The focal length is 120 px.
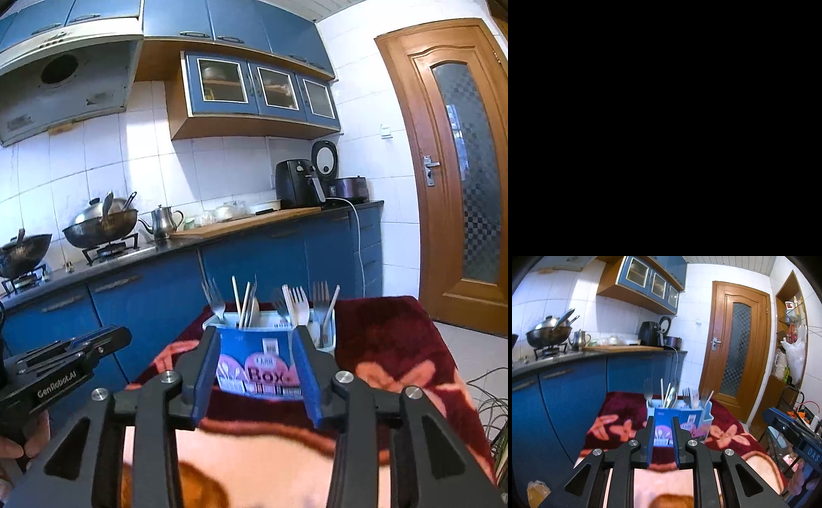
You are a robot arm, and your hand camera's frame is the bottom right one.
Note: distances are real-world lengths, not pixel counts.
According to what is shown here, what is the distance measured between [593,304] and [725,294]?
1.574 meters

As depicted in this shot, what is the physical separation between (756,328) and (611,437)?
177.8 cm

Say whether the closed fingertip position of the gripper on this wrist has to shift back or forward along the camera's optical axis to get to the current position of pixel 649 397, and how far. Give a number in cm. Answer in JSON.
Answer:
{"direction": "forward", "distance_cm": 19.7}

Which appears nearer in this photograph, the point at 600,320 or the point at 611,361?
the point at 611,361

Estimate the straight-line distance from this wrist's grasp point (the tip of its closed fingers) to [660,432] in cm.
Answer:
18.0

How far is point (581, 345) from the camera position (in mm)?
733

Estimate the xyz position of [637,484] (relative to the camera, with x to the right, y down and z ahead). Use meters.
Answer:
(-0.056, 0.203, 0.187)

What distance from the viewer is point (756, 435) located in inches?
41.52

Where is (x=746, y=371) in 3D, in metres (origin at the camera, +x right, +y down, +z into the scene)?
(1.069, -0.220, 1.281)

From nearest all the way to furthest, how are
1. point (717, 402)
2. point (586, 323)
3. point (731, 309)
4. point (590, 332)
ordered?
1. point (717, 402)
2. point (586, 323)
3. point (590, 332)
4. point (731, 309)

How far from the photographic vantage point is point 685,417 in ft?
0.942

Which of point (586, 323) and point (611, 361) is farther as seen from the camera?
point (586, 323)

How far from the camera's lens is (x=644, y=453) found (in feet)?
0.229

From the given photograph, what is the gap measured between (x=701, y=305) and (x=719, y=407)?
146.4cm

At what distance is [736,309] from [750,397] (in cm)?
119.9

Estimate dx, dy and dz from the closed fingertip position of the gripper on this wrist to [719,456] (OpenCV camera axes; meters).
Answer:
(0.037, 0.011, -0.065)

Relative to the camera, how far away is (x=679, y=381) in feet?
5.827

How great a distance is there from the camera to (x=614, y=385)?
69.0cm

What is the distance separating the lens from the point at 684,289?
51.43 inches

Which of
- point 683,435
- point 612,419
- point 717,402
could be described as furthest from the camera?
point 717,402

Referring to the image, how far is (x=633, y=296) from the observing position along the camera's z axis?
86.7 cm

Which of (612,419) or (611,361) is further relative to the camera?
(611,361)

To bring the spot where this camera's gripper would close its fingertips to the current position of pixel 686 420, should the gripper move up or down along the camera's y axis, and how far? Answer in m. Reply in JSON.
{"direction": "down", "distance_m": 0.045}

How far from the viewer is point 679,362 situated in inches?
60.83

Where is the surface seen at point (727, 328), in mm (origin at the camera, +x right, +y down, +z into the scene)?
(802, -765, 1237)

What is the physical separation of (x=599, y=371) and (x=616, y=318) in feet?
2.676

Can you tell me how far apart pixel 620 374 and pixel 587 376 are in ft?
0.757
